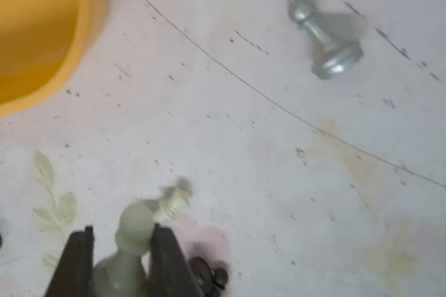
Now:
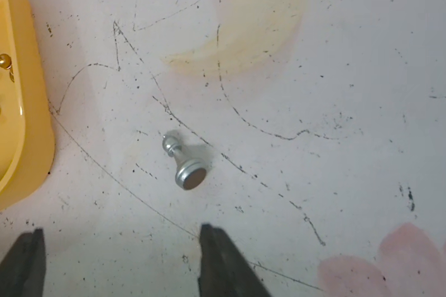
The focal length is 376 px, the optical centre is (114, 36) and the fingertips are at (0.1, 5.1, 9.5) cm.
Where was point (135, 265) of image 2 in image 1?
[228, 153]
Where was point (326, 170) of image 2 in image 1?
out of view
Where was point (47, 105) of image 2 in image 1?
out of view
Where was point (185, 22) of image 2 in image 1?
out of view
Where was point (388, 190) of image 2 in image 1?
out of view
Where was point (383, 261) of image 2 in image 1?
out of view
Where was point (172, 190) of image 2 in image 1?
[291, 72]
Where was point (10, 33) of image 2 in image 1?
out of view
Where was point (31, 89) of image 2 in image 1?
out of view
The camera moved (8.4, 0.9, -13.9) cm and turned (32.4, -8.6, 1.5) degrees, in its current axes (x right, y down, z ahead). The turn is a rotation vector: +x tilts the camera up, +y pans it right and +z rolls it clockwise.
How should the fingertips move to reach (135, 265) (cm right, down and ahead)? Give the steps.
Same point in image 1: (228, 153)
Lens distortion: small
Without the rotation = (228, 153) rotated by (-32.4, 8.6, -1.5) degrees = (380, 501)
Disparity in x = 380 - 135 = 245 px
Pixels from centre = 380 - 114 = 266 px
Depth = (focal length * move right - pixels from centre * move ahead) / disparity = (376 * 8.4 - 266 * (-13.9)) / 245 = (3158.4 - (-3697.4)) / 245 = 6855.8 / 245 = 28.0 cm
Right of the camera ~ 1.6 cm
Down from the camera ~ 16.0 cm
From the fingertips = (right, down, depth) - fingertips = (1.6, 16.0, 28.0) - (0.1, 5.1, 9.5) = (1.5, 10.9, 18.5) cm
If I closed now, would that point be between the fingertips? no
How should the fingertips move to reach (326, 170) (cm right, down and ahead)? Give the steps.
Same point in image 1: out of view, so can't triangulate
Estimated depth ~ 25.4 cm
Right of the camera ~ 14.3 cm
Down from the camera ~ 8.5 cm
From the fingertips = (right, down, depth) - fingertips = (14.3, 8.5, 25.4) - (0.1, 5.1, 9.5) = (14.2, 3.4, 15.9) cm
If I closed now, would that point be between the fingertips? no
